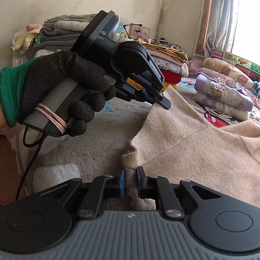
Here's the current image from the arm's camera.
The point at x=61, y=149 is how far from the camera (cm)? Roughly 17.8 cm
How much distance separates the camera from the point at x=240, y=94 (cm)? Roughly 38.5 cm
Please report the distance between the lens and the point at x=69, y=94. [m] Roughly 0.147 m
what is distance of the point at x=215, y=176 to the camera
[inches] Roughly 5.6 in
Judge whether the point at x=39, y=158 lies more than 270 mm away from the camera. Nope
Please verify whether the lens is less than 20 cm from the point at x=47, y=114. Yep
